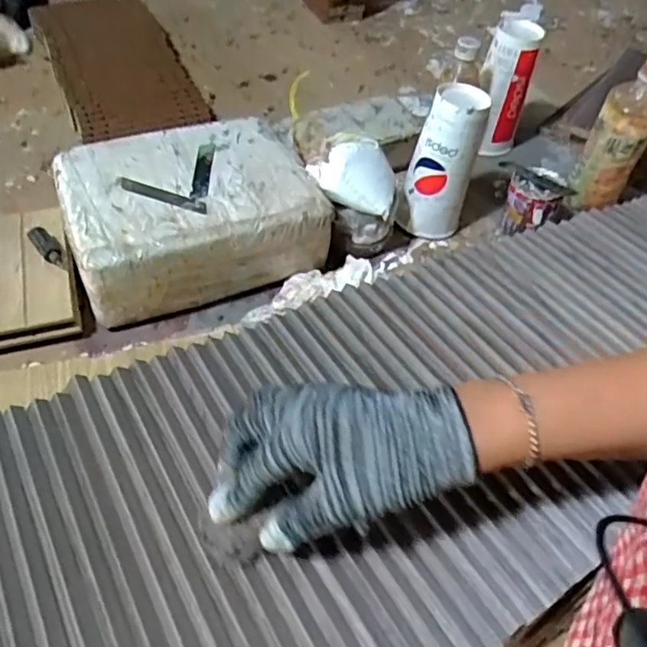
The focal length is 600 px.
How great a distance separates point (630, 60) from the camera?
1077mm

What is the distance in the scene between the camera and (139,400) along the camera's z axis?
1.499 ft

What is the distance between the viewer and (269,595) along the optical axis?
1.165 feet

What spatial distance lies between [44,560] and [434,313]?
1.159 ft

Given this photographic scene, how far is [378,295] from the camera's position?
0.547 m

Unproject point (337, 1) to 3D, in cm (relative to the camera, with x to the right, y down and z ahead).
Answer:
(2.6, -59.5, 109.9)

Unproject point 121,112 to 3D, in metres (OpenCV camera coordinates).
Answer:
(-0.283, -0.296, 0.836)

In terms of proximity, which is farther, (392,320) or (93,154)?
(93,154)

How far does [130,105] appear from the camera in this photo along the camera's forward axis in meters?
0.847

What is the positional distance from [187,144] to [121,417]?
369 mm

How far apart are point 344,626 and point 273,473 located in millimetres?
105

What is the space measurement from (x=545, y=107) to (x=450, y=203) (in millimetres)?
439

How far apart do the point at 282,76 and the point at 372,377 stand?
72.1cm

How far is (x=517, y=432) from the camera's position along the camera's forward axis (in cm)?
31.3

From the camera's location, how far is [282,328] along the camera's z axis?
0.511 meters

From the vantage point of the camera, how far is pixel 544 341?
1.696 ft

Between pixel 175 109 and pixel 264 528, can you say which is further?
pixel 175 109

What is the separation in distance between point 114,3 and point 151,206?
2.024ft

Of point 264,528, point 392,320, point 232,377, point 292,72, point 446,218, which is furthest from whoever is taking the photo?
point 292,72

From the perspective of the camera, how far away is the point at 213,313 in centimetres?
65.9

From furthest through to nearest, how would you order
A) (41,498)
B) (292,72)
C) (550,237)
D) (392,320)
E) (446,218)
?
(292,72)
(446,218)
(550,237)
(392,320)
(41,498)

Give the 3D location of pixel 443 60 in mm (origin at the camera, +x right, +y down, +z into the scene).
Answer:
(222, -488, 1103)

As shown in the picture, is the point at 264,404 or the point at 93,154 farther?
the point at 93,154
